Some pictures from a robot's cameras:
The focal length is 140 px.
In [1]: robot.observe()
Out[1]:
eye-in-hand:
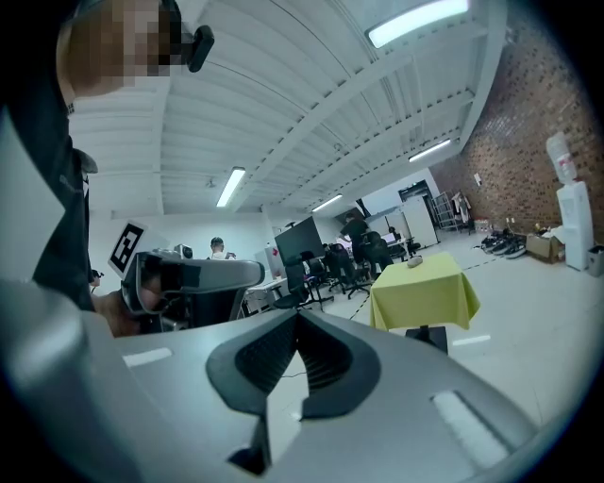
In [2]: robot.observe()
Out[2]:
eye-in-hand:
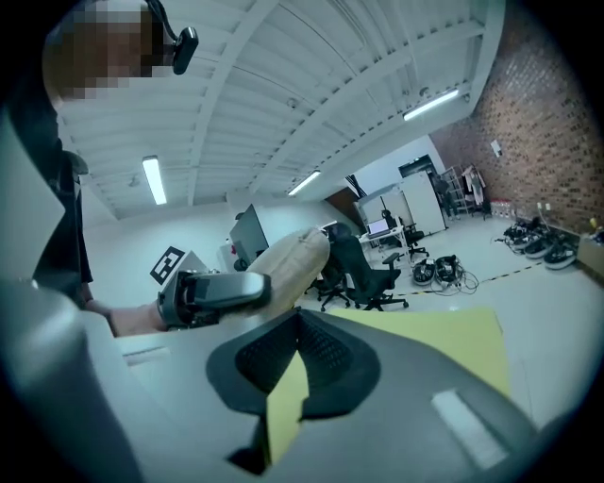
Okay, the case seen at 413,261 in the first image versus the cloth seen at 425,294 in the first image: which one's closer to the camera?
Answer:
cloth
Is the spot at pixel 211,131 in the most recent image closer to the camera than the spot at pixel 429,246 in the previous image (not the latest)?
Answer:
yes
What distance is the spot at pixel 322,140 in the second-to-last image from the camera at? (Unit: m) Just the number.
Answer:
2.22
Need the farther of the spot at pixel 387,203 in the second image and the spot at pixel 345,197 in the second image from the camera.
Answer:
spot at pixel 345,197 in the second image
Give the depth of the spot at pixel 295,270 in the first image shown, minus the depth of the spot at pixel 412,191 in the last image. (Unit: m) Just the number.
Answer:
-0.85
